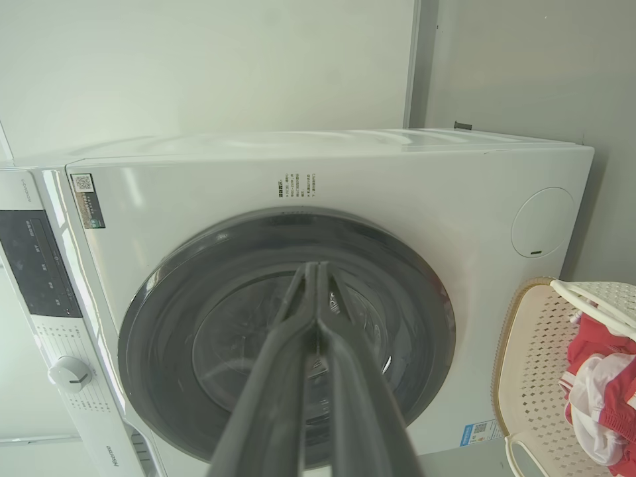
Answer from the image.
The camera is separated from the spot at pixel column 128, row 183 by 400 millimeters.
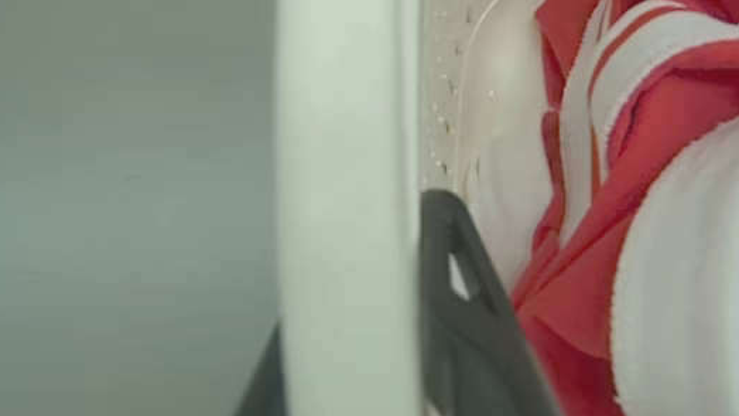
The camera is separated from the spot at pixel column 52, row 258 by 307 millimeters.
